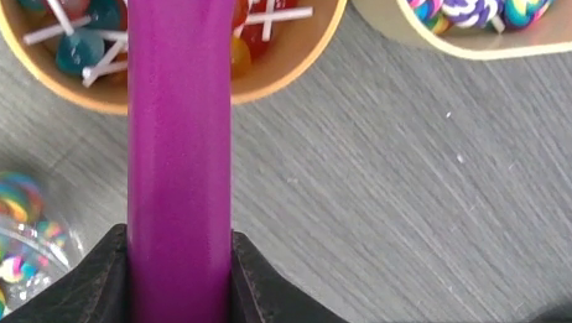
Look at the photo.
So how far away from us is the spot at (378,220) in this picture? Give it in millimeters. 245
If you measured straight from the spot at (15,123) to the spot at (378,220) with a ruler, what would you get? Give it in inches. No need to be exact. 6
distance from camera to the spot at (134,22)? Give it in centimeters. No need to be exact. 11
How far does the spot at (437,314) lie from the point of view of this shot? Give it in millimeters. 273
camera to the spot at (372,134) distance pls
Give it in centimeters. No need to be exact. 23
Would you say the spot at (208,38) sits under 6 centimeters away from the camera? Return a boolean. False
